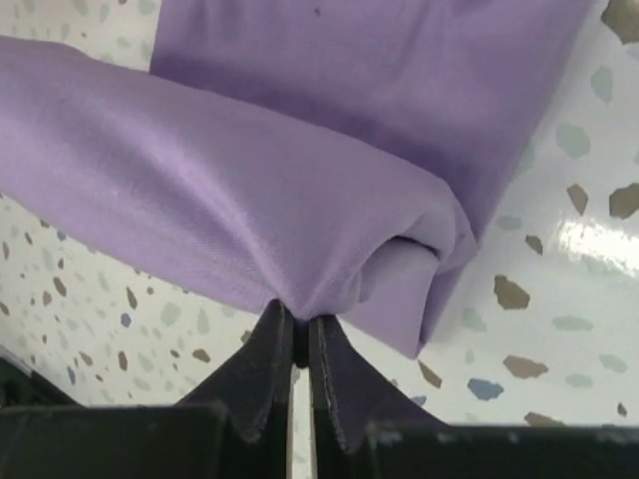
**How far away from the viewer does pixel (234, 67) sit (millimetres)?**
314

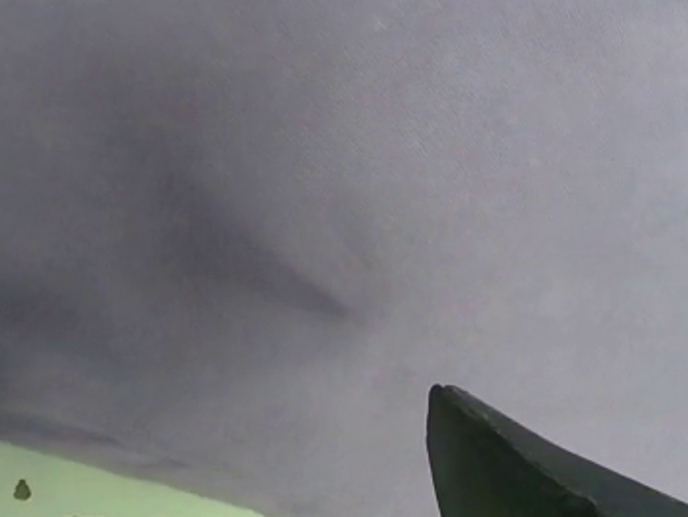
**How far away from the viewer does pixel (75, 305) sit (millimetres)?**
141

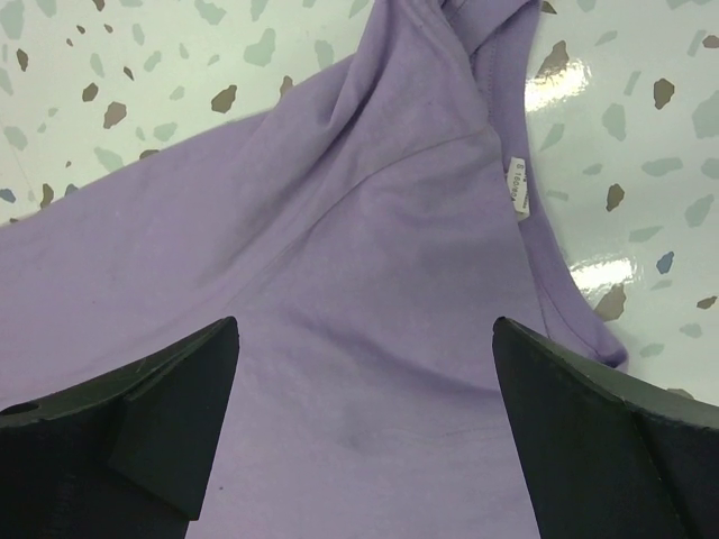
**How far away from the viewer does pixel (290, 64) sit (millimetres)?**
234

